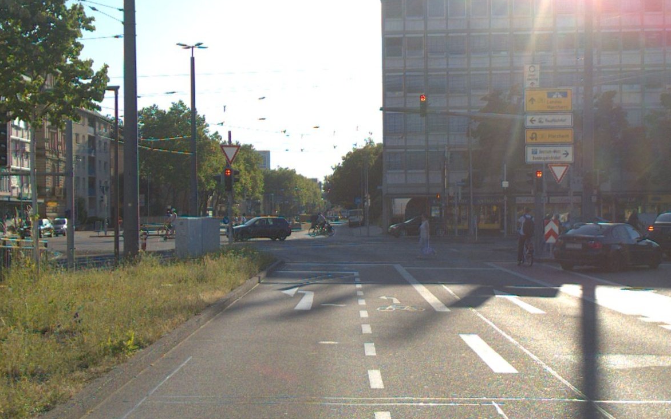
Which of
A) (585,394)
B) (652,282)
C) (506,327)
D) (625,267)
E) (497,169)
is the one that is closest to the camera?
(585,394)

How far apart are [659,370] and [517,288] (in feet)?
34.1

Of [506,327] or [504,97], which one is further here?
[504,97]

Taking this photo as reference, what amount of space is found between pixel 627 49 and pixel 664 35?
332cm

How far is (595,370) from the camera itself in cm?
938

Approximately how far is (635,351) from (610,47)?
70.3 m

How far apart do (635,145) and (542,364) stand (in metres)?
63.6

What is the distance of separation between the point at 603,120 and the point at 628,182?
8.52 meters

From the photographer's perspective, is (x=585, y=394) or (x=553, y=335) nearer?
(x=585, y=394)

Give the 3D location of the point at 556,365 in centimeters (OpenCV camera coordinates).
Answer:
(232, 156, 961)

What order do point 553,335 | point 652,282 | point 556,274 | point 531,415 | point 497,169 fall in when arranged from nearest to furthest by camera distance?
point 531,415 < point 553,335 < point 652,282 < point 556,274 < point 497,169

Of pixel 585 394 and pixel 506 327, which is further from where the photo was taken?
pixel 506 327

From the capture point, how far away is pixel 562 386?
843cm

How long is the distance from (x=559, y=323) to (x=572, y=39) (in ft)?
221

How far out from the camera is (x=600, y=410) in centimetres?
736

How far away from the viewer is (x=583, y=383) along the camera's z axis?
856 centimetres

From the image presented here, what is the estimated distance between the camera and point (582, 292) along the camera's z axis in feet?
62.4

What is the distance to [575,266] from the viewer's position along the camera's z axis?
2882cm

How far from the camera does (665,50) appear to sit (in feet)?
250

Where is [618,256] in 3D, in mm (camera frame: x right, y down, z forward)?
(8326, 1324, 26900)

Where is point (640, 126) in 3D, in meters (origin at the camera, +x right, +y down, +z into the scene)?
(23.02, -6.00, 69.01)

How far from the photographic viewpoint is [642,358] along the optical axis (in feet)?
33.4

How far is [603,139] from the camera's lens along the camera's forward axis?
69.3 meters
